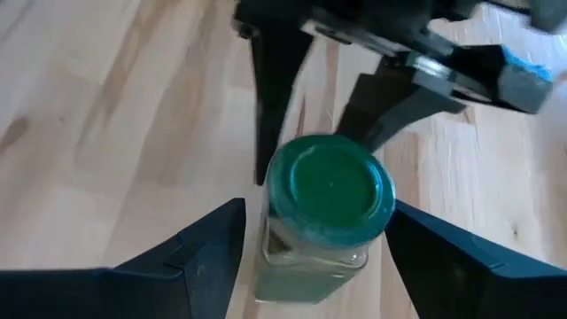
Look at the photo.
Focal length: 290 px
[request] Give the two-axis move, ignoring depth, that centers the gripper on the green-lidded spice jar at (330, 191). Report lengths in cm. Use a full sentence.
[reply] Depth aside, aligning with the green-lidded spice jar needs a move of 0.3 cm to the right and 1.3 cm up.
